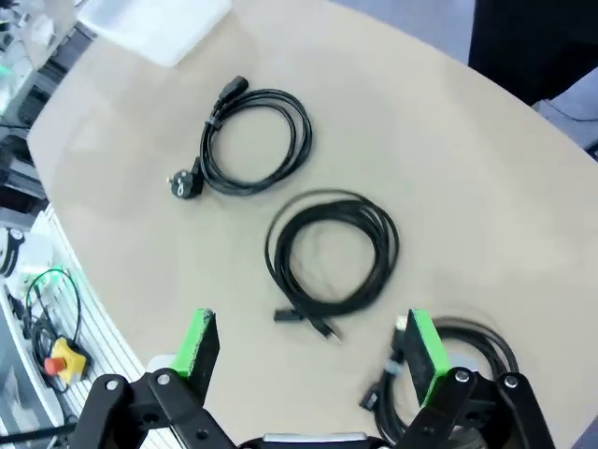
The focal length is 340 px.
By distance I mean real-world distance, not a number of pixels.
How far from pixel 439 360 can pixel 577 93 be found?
1.767 meters

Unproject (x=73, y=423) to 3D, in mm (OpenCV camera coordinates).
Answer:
(-562, 471, 598)

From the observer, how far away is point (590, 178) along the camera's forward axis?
29.8cm

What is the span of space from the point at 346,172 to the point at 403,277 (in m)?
0.137

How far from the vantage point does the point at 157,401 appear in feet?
0.286

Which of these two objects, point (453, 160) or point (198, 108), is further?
point (198, 108)

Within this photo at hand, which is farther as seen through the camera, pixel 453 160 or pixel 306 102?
pixel 306 102

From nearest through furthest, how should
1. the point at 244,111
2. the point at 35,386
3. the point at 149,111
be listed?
1. the point at 244,111
2. the point at 149,111
3. the point at 35,386

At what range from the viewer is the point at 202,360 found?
112mm

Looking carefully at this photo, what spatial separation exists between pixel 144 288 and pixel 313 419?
0.286 metres

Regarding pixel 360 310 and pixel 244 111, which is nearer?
pixel 360 310

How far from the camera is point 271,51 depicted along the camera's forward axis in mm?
459

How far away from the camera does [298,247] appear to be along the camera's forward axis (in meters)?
0.386

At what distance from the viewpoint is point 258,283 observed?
390 millimetres

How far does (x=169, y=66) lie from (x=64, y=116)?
0.323m

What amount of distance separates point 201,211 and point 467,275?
1.097 ft

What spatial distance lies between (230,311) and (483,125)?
0.379m

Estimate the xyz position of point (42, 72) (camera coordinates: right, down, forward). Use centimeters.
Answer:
(-133.0, -82.2, 122.2)

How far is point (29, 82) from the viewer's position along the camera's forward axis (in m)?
1.143

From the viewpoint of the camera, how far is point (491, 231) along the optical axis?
32.7 cm

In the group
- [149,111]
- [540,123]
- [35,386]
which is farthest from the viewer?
[35,386]

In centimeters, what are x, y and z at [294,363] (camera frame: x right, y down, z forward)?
(-0.7, 14.6, 35.8)

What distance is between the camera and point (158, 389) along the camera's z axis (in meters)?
0.088
